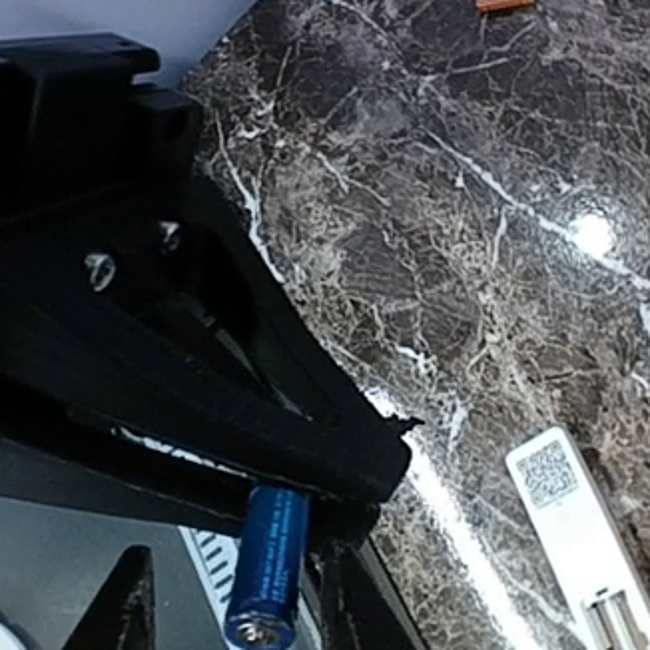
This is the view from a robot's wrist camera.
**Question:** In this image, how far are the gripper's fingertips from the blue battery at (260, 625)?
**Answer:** The Euclidean distance from the gripper fingertips to the blue battery at (260, 625) is 10 mm.

